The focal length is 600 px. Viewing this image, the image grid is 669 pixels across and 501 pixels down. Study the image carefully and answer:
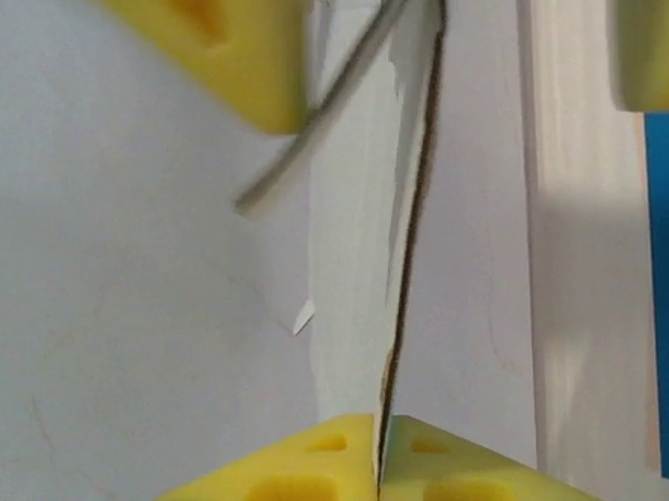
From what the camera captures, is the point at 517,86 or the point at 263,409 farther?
the point at 517,86

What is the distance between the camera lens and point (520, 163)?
0.65m

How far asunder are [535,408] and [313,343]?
30.0 cm

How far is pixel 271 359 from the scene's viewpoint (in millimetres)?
467

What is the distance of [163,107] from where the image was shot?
0.43 metres

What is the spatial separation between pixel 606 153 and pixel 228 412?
1.489 ft

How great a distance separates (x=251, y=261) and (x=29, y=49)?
0.20m

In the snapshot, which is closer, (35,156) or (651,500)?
(35,156)

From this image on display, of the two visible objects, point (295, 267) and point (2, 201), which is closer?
point (2, 201)

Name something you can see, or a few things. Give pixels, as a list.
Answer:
- paper box (405,141)

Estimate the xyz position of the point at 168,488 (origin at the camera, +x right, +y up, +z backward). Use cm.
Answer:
(-11.3, -16.3, -41.7)

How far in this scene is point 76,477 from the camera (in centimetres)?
38.5

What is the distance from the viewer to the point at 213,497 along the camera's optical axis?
6.7cm

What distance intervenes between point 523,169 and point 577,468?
32.8 cm

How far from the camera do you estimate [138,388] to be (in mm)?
410

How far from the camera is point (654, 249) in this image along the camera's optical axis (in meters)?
0.56

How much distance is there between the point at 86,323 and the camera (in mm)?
394

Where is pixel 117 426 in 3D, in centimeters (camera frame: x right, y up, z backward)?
(-14.2, -11.5, -40.0)
